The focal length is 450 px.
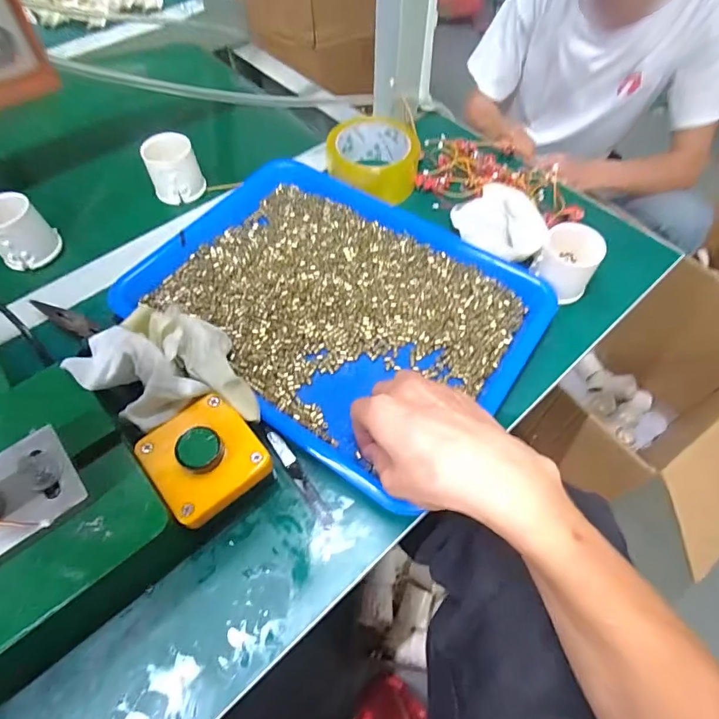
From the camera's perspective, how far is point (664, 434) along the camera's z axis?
3.387 ft

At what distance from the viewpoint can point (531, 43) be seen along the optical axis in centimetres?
90.0

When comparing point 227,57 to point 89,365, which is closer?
point 89,365

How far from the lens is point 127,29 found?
2.128 ft

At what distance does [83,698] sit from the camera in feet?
0.92

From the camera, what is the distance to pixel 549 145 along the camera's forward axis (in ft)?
3.30

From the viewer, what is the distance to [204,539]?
326mm

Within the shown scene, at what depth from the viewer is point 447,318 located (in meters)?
0.41

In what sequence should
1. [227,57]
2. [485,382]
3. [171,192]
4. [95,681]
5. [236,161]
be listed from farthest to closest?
[236,161] > [227,57] > [171,192] > [485,382] > [95,681]

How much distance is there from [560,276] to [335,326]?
213 millimetres

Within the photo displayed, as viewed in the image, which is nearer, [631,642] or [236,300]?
[631,642]

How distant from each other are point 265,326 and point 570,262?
28.3 centimetres

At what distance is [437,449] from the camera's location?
10.15 inches

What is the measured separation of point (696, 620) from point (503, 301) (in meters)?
1.02

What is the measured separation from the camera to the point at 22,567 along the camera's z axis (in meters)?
0.26

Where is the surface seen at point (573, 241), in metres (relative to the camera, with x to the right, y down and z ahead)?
(0.196, -0.109, 0.417)

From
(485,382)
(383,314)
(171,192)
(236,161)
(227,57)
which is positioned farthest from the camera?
(236,161)

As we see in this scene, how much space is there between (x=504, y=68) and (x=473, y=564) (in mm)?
999

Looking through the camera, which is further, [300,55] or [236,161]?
[300,55]

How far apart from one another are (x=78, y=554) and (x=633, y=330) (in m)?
1.07

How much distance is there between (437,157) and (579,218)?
0.553ft

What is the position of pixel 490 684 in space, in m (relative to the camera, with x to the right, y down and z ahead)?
(0.089, 0.220, 0.307)

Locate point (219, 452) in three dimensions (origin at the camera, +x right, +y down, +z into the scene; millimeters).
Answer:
(-93, 62, 301)
